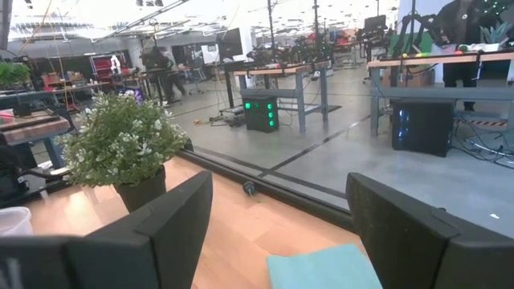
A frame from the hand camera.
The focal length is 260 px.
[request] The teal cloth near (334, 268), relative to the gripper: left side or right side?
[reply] right
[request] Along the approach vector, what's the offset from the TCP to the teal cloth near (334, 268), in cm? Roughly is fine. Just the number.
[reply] 13
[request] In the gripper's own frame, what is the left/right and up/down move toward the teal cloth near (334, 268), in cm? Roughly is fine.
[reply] right: 8; down: 18
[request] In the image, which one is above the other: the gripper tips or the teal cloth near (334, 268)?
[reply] the gripper tips
